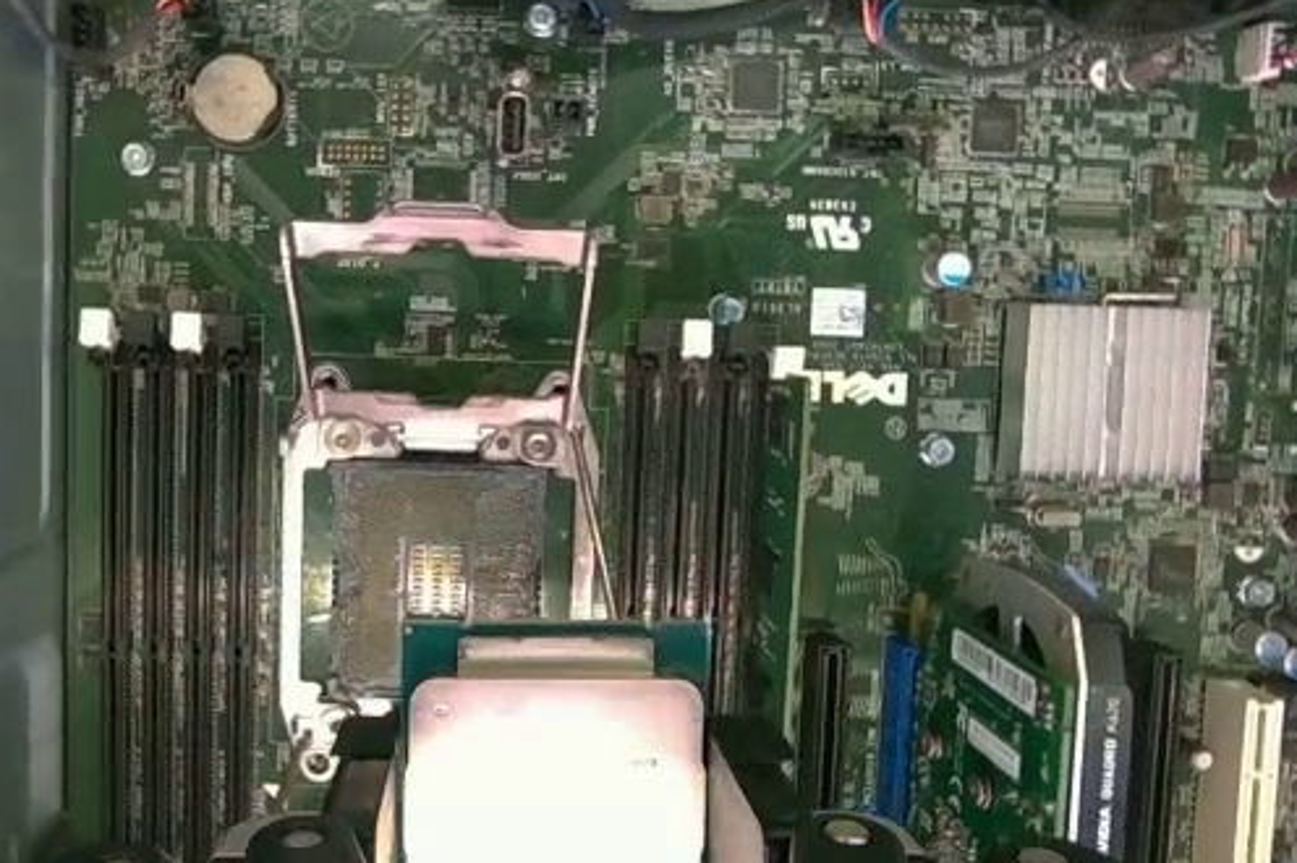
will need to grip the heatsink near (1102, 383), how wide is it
4.8 cm

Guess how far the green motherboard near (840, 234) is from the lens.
25.2 cm

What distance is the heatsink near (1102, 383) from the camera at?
24.5 cm

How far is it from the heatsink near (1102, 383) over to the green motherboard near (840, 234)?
7.1 cm

